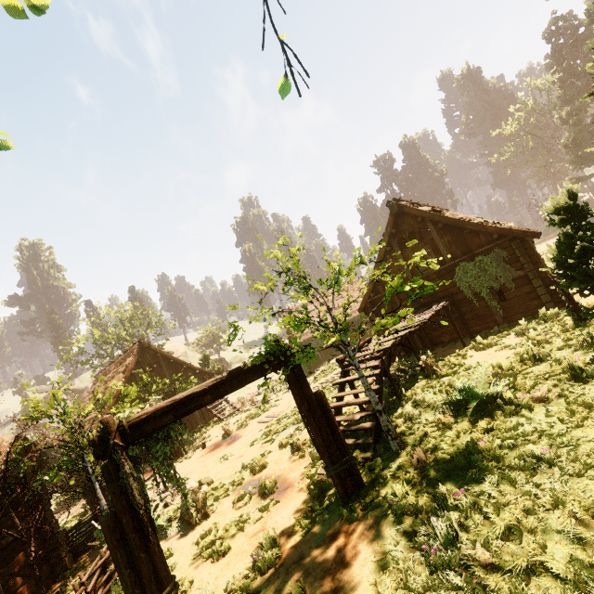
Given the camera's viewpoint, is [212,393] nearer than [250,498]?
Yes

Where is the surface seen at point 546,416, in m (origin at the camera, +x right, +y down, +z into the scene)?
(4.48, 2.14, 5.34)

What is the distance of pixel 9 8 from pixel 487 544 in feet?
29.4

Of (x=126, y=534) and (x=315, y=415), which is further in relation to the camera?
(x=315, y=415)

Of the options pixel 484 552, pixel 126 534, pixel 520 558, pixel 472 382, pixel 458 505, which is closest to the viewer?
pixel 520 558

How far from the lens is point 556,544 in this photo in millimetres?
3418

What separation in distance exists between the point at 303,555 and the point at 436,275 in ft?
44.4

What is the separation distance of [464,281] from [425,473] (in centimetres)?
1158

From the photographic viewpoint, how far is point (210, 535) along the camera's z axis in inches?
292

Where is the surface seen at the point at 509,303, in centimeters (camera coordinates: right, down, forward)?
(977, 28, 1369)

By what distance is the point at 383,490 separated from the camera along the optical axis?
5738 mm

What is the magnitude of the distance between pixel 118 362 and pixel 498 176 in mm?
91080

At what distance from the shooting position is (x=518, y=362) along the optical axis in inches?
305

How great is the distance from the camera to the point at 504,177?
7569cm

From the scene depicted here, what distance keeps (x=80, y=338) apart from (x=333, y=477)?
40.1m

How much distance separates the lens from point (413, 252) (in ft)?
53.0

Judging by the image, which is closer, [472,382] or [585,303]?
[472,382]

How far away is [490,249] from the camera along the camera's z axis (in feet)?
45.0

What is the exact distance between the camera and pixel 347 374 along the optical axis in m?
9.75

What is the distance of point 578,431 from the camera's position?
470cm

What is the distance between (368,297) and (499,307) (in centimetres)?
643

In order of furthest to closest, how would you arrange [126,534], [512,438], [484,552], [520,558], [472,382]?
[472,382], [512,438], [126,534], [484,552], [520,558]

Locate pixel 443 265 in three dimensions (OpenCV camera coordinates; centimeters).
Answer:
(734, -156, 1492)
